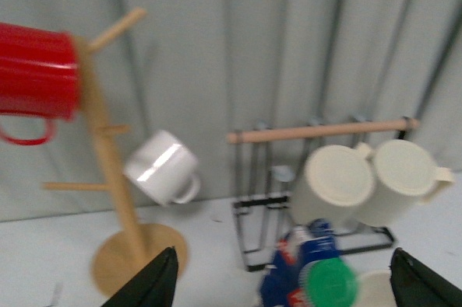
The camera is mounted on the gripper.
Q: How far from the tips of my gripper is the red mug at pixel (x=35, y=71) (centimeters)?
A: 21.6
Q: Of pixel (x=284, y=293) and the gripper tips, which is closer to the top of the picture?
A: the gripper tips
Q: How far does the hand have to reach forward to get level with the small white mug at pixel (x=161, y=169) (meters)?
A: 0.225
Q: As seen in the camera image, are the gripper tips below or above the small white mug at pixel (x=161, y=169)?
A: below
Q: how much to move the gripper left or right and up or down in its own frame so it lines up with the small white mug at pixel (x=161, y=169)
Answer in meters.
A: 0.104 to the left, 0.086 down
